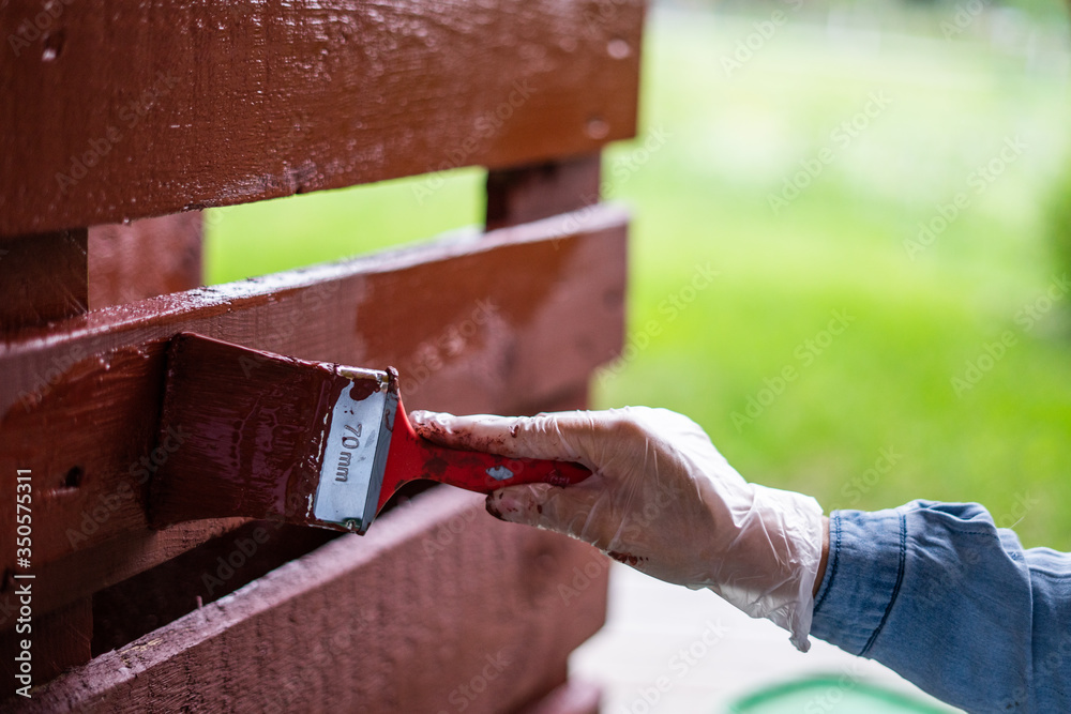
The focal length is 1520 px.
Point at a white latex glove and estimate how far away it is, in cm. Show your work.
Location: (658, 503)
Edge pixels: (413, 413), (815, 574)
Size in pixels = √((815 − 413)² + (574 − 413)²) = 433 px
True size ≈ 19.5 cm
Depth = focal length × true size ÷ size in pixels = 1520 × 19.5 ÷ 433 = 68.5 cm
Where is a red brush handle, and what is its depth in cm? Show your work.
Location: (464, 465)
Edge pixels: (387, 458), (588, 475)
Size in pixels = √((588 − 387)² + (475 − 458)²) = 202 px
True size ≈ 8.5 cm
Depth = focal length × true size ÷ size in pixels = 1520 × 8.5 ÷ 202 = 64.0 cm
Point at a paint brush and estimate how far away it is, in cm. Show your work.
Location: (300, 442)
Edge pixels: (162, 423), (589, 474)
Size in pixels = √((589 − 162)² + (474 − 423)²) = 430 px
True size ≈ 16.8 cm
Depth = focal length × true size ÷ size in pixels = 1520 × 16.8 ÷ 430 = 59.4 cm
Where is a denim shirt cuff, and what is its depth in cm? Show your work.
Location: (860, 577)
Edge pixels: (841, 648), (878, 511)
Size in pixels = √((878 − 841)² + (648 − 511)²) = 142 px
True size ≈ 6.7 cm
Depth = focal length × true size ÷ size in pixels = 1520 × 6.7 ÷ 142 = 71.7 cm
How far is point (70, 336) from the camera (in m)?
0.547
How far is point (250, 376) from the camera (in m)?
0.587
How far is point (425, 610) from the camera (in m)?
0.760
